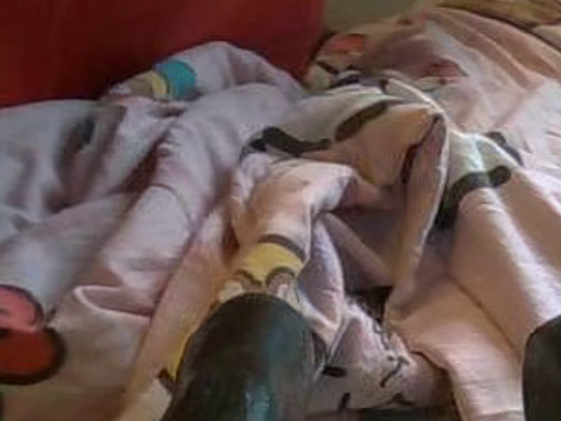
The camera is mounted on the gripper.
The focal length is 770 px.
Q1. Which has the larger depth value, pixel (161, 287) or pixel (212, 339)?
A1. Pixel (161, 287), it's more distant.

Q2. From where this photo was taken, how far away is pixel (230, 326)?
A2. Somewhere near 9.0cm.

Q3. distance camera pixel (359, 216)
A3. About 35.9cm.

Q4. Tell me if pixel (148, 156) is farther away than pixel (341, 66). Yes or no?
A4. No.

